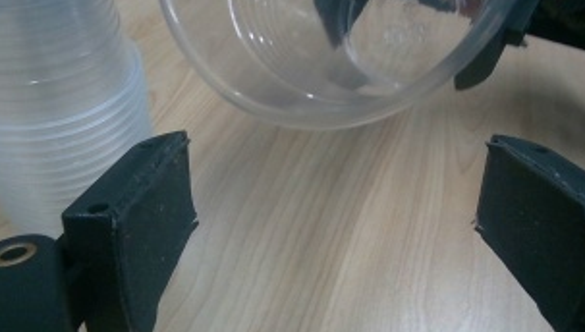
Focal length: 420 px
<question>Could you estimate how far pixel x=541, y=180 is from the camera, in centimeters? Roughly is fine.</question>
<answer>That's 8 centimeters.</answer>
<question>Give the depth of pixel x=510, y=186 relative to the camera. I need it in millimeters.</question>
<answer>Estimated at 92 millimeters.</answer>
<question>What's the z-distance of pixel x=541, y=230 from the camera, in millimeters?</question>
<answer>Depth: 82 millimeters.</answer>
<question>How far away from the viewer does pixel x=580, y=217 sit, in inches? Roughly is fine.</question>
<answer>It's roughly 3 inches from the lens.</answer>
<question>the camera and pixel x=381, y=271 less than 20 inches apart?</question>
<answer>Yep</answer>
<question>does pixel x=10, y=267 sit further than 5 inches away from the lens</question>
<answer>Nope</answer>
